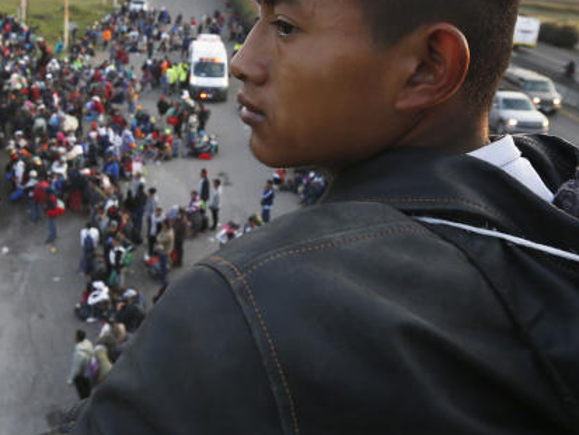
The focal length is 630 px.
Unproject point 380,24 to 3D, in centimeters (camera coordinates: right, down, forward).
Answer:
(20, -45, 152)

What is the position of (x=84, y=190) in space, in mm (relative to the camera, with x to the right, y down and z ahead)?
(-5526, -729, 16452)

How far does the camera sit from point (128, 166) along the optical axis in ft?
59.8

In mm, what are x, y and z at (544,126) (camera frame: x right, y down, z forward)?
(8439, -3182, 23909)

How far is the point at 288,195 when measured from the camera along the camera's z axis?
19068 mm

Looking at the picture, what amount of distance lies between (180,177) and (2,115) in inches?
312

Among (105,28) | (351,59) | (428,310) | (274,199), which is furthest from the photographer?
(105,28)

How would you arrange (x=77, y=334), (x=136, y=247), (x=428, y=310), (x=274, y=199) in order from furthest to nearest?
(x=274, y=199), (x=136, y=247), (x=77, y=334), (x=428, y=310)

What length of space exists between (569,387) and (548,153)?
38.5 inches

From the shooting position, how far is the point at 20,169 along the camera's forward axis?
16533 mm

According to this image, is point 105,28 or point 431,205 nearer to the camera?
point 431,205

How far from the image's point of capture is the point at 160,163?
2096 cm

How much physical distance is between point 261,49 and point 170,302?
30.8 inches

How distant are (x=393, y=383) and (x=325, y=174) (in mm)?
845

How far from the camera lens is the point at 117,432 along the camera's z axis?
103cm

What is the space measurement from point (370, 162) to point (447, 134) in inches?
9.0

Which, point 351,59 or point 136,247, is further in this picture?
point 136,247

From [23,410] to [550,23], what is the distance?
170ft

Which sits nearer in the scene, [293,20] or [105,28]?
[293,20]

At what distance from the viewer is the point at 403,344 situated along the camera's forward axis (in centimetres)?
105

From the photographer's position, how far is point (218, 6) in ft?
198

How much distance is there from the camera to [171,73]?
91.3ft

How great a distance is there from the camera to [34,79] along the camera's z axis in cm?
2550
